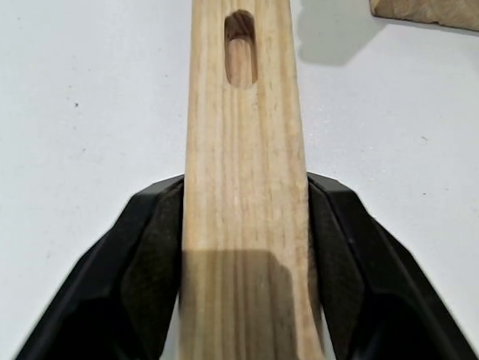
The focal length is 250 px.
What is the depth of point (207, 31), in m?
0.096
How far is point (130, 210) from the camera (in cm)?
6.6
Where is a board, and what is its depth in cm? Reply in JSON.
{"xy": [250, 303], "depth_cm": 7.1}
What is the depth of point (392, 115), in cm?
12.0
